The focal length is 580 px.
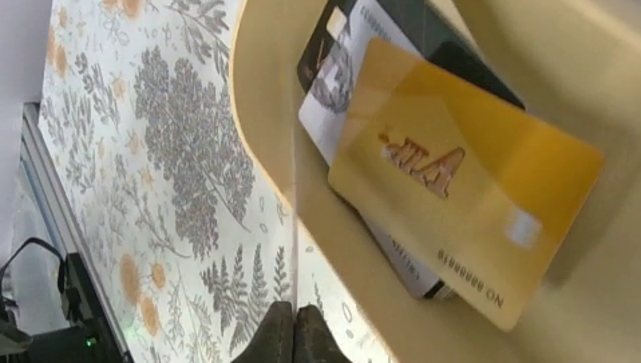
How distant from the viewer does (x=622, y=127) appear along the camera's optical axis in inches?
5.88

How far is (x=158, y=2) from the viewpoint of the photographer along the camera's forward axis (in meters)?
0.358

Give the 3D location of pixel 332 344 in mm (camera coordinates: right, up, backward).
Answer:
(2, -31, -106)

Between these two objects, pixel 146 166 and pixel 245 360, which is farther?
pixel 146 166

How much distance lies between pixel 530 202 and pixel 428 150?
0.035 m

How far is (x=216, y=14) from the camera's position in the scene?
30.7 centimetres

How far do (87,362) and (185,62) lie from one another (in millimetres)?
274

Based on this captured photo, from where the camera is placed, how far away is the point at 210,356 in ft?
1.120

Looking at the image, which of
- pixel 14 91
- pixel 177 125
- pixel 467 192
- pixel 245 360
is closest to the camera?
pixel 245 360

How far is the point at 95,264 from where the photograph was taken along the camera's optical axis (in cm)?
49.7

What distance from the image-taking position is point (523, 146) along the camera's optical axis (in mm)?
149

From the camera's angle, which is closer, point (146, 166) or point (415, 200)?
point (415, 200)

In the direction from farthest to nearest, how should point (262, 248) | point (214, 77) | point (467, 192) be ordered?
1. point (214, 77)
2. point (262, 248)
3. point (467, 192)

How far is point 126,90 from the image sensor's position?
1.342ft

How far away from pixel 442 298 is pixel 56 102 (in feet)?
1.552

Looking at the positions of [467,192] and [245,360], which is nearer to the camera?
[245,360]

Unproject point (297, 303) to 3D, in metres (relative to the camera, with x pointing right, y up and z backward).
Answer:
(-0.011, -0.057, -0.264)

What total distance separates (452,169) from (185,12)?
221 mm

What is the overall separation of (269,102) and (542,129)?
0.107 metres

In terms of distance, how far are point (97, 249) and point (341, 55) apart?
1.197 feet

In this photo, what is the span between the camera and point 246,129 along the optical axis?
0.215 metres

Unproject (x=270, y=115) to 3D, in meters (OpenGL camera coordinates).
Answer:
(-0.019, 0.024, -0.220)

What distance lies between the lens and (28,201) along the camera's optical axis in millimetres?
639
